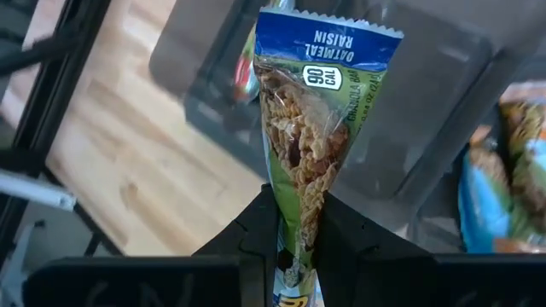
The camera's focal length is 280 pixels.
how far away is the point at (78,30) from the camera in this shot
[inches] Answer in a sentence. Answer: The point at (78,30) has a depth from the camera of 16.6 inches.
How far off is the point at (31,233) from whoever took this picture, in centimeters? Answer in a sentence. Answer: From where the picture was taken, the point at (31,233) is about 193.0 centimeters away.
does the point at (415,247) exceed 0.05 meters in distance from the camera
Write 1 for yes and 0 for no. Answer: 1
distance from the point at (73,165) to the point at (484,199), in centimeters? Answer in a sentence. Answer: From the point at (73,165) to the point at (484,199) it is 54.7 centimeters.
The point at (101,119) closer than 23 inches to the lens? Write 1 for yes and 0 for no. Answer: 1
